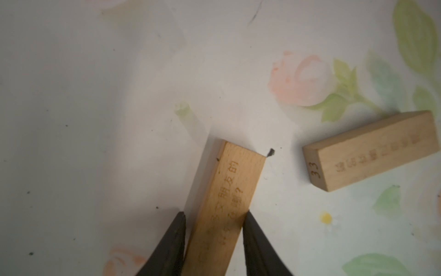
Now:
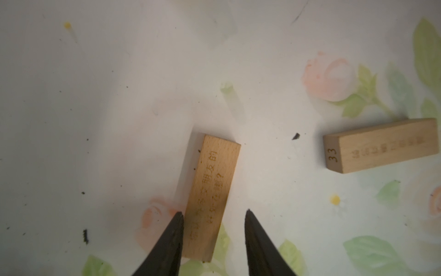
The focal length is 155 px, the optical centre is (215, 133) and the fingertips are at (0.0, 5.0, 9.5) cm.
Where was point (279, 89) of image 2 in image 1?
[244, 101]
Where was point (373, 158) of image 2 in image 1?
[362, 168]
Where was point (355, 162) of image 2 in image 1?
[341, 177]
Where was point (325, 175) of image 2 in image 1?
[310, 192]
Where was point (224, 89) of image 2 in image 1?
[179, 111]
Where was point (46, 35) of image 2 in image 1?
out of view
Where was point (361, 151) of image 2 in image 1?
[346, 162]
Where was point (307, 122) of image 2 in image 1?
[282, 134]
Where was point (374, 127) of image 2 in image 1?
[360, 130]
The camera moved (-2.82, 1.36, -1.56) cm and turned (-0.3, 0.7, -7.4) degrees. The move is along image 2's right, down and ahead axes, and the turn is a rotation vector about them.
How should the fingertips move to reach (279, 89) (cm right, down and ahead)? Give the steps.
Match in image 1: (244, 101)
Lens distortion: small
Corrected for the turn = (244, 101) rotated by (0.3, -0.7, 7.4) degrees = (246, 104)
Shift in x = 246 - 279 = -33 px
Pixels from centre = 246 - 215 = 31 px
Depth = (focal length · move right - pixels from centre · move ahead) / shift = (155 · (-2.82) - 31 · (-1.56)) / (-33) = (-437.1 - (-48.36)) / (-33) = -388.74 / (-33) = 11.8 cm
Right of the camera ≈ 4.9 cm
Down from the camera ≈ -3.2 cm
Offset = (right, down, depth) - fingertips = (4.9, -3.2, 11.8) - (0.0, 5.0, 9.5) = (4.9, -8.2, 2.3) cm
Between the fingers? no
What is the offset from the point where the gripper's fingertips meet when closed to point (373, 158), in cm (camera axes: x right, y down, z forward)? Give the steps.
Match in image 1: (362, 168)
Lens distortion: small
Corrected for the turn = (362, 168) rotated by (0.3, -0.7, 7.4) degrees = (353, 185)
Shift in y = 185 - 158 = 27 px
Pixels from centre = 185 - 133 = 52 px
Depth = (focal length · move down - pixels from centre · move ahead) / shift = (155 · 1.36 - 52 · (-1.56)) / 27 = (210.8 - (-81.12)) / 27 = 291.92 / 27 = 10.8 cm
Right of the camera ≈ 11.1 cm
Down from the camera ≈ 1.6 cm
Offset = (right, down, depth) - fingertips = (11.1, 1.6, 10.8) - (0.0, 5.0, 9.5) = (11.1, -3.4, 1.3) cm
Between the fingers? no
